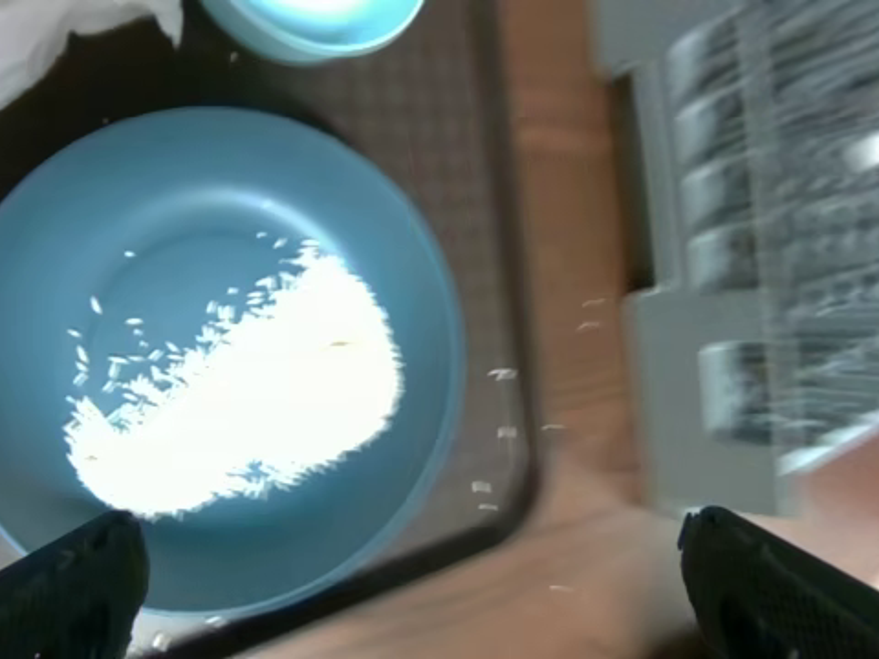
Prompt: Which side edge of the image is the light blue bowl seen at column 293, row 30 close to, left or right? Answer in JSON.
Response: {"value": "left"}

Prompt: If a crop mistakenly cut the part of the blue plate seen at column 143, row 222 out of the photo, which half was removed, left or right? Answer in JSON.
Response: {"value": "left"}

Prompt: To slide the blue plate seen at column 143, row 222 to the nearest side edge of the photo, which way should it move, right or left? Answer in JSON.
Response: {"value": "left"}

